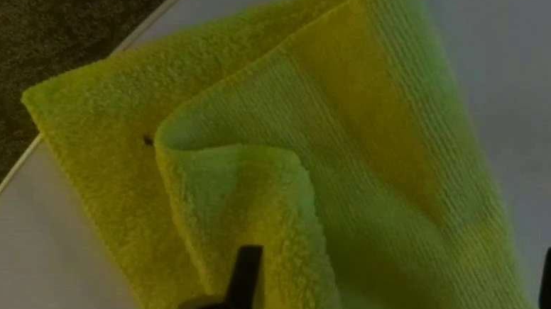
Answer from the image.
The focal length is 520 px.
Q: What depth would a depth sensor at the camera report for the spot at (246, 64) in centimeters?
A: Approximately 19.2 cm.
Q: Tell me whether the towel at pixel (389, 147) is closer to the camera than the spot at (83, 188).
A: Yep.
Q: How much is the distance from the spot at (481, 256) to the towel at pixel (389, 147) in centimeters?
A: Approximately 5.4 cm.
